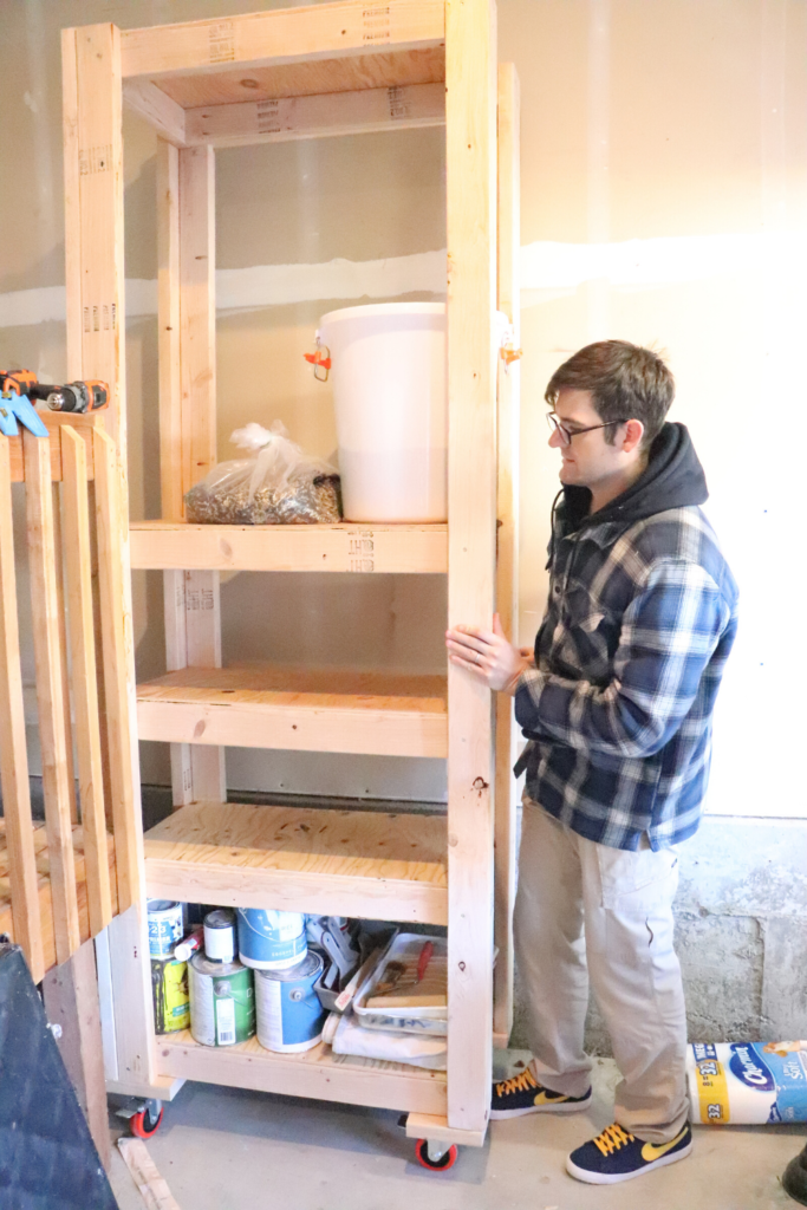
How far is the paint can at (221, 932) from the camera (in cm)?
173.1
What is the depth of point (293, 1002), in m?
1.688
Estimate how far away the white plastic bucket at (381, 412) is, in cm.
152.3
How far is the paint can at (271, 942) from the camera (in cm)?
169.5
